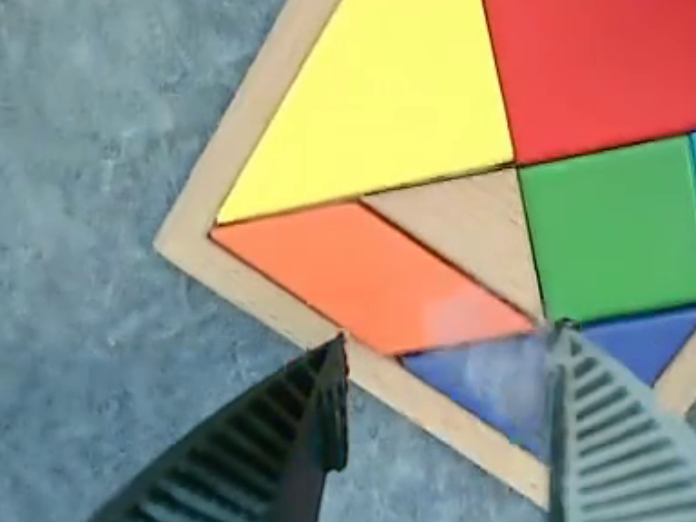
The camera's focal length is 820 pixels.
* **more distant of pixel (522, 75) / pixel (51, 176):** Pixel (51, 176).
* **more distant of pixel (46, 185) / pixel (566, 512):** Pixel (46, 185).
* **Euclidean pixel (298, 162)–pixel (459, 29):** 2 in.
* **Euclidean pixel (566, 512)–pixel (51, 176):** 6 in.
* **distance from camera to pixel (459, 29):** 7 in.
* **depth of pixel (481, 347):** 7 in.
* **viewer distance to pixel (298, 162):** 7 in.
